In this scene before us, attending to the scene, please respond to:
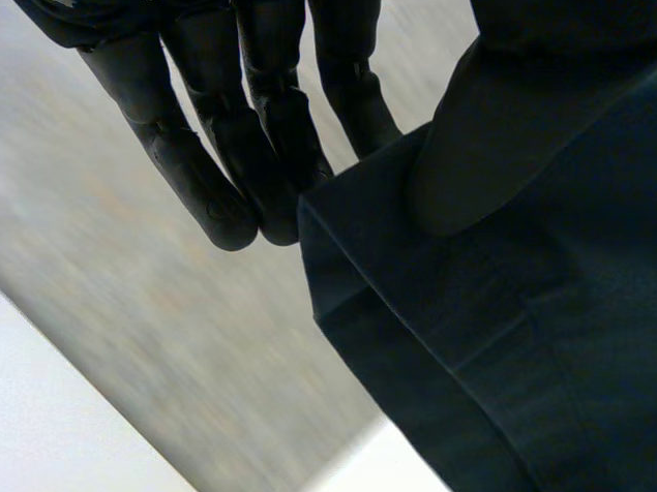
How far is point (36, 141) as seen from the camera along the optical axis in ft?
2.21

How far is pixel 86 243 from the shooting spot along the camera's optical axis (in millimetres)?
682

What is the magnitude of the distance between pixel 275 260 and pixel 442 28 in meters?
0.52

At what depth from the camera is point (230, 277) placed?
2.293 feet

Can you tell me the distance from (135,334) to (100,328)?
0.188 feet

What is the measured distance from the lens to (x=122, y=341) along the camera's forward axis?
68.5 centimetres

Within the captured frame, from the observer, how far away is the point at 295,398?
0.70 meters

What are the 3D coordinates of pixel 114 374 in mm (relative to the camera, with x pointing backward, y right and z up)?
(-684, -363, -219)

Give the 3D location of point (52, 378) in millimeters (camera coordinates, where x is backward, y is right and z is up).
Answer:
(-616, -423, -204)

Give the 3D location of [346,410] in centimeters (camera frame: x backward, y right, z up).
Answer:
(-71.1, 3.1, -29.1)

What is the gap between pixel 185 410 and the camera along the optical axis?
0.69m

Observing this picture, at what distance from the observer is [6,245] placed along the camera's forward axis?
671 millimetres

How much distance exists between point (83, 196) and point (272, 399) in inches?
18.57

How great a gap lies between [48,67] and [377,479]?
84.7 centimetres

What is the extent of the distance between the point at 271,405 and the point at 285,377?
0.05 metres

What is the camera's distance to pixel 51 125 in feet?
2.21

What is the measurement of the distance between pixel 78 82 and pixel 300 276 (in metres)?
0.50

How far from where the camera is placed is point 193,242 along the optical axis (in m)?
0.69
